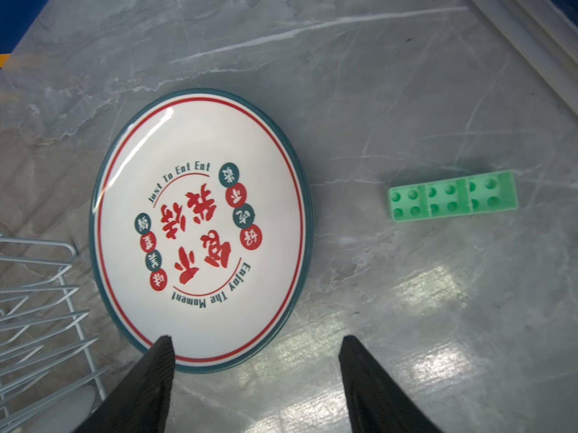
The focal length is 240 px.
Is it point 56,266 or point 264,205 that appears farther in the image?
point 56,266

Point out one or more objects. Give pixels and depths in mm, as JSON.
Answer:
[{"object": "red-lettered plate", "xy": [202, 228], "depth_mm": 190}, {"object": "green brick", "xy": [453, 195], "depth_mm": 151}]

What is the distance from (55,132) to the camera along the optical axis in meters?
0.26

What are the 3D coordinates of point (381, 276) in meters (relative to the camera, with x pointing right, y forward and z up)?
(0.061, 0.174, -0.038)

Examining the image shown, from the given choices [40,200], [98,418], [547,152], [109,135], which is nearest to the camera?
[98,418]

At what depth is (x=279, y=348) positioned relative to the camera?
7.47 inches

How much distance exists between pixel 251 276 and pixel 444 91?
173 mm

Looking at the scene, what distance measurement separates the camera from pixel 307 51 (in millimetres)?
187

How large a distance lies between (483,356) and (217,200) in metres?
0.20

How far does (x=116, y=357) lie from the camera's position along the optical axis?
0.745 feet

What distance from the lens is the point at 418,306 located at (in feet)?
0.56

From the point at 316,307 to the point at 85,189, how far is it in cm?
26.7

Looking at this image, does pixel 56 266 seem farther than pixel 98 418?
Yes

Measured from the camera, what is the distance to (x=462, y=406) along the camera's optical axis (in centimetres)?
16.4

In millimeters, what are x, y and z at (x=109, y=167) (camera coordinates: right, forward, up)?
(-155, 192, 40)

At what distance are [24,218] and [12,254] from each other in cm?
4.9

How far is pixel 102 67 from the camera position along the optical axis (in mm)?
239

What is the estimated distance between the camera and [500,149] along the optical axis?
6.31 inches
